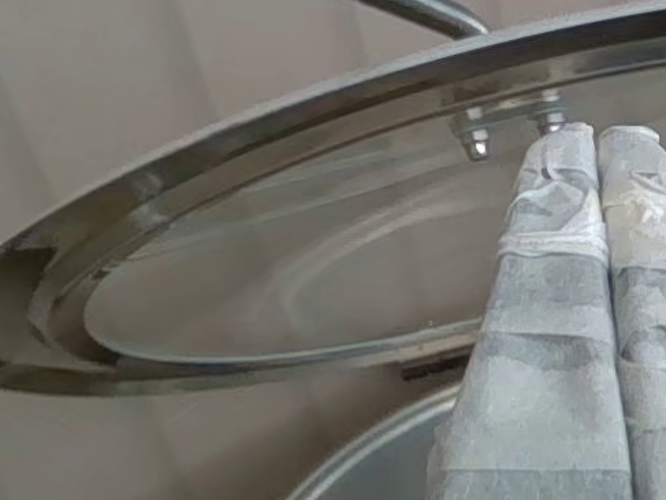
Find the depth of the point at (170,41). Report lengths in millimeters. approx. 424 millimeters
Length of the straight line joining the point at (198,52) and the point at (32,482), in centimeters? approx. 23.4 centimeters
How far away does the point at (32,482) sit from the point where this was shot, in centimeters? approx. 49.7 centimeters
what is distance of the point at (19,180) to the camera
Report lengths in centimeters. approx. 43.5 centimeters
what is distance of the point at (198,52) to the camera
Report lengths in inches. approx. 17.0 inches
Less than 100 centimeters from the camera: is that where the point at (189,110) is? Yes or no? yes
